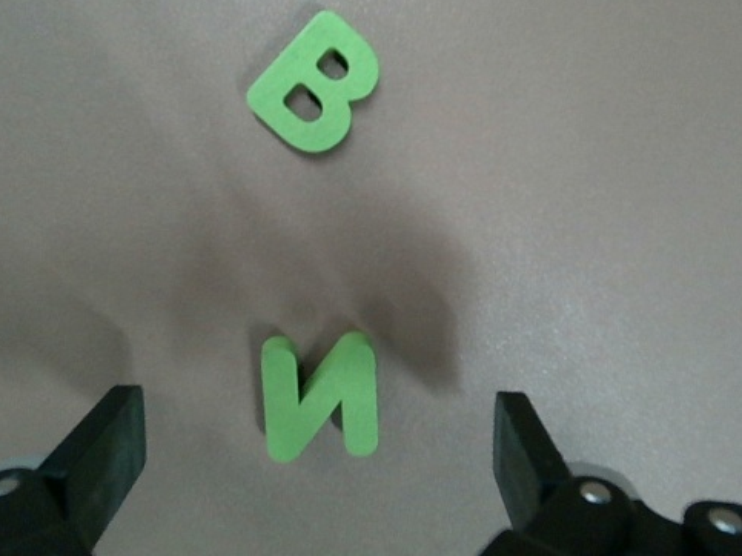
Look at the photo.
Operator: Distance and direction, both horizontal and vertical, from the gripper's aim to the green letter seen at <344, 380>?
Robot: 0.7cm to the right / 1.5cm up
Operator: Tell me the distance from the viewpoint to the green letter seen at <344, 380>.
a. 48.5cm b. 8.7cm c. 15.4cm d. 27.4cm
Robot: c
